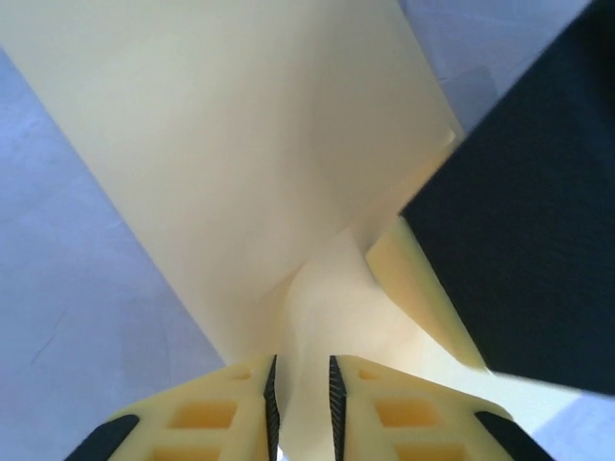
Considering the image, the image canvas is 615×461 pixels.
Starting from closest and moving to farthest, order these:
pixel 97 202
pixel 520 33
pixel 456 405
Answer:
pixel 456 405
pixel 97 202
pixel 520 33

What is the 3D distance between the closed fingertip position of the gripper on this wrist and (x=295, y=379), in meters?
0.02

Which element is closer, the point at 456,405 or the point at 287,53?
the point at 456,405

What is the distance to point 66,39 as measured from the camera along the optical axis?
0.09 metres

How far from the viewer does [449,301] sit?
7.1 cm

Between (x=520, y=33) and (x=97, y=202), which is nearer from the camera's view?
(x=97, y=202)

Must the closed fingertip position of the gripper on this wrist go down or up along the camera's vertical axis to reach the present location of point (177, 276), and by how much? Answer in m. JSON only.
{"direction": "up", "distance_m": 0.024}

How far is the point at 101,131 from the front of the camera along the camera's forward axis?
3.65 inches

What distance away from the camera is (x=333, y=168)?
0.349ft

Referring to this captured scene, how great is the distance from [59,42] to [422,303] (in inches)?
4.09

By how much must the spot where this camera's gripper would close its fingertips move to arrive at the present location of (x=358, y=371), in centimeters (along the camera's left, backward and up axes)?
(-1.1, 1.4, 0.6)

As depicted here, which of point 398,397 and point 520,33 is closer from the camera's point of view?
point 398,397

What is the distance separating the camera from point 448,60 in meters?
0.11

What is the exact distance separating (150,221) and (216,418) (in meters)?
0.05

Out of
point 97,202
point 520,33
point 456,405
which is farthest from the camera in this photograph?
point 520,33

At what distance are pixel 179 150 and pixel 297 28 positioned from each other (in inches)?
1.82

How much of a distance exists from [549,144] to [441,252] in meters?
0.03

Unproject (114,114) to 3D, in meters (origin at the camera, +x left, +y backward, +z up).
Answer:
(0.047, -0.093, 0.029)

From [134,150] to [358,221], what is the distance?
0.06 m

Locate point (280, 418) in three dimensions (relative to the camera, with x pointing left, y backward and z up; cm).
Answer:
(0.6, -10.6, -5.3)

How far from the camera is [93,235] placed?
0.09 meters

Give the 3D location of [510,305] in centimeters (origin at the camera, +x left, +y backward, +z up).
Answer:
(-3.5, -6.3, -1.3)

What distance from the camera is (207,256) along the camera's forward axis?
100 mm

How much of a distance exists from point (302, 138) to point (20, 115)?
0.226 feet

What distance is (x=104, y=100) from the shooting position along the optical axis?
93 mm

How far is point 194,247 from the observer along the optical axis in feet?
0.33

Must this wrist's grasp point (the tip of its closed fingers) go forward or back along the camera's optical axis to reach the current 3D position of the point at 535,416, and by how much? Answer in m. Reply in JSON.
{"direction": "forward", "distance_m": 0.034}
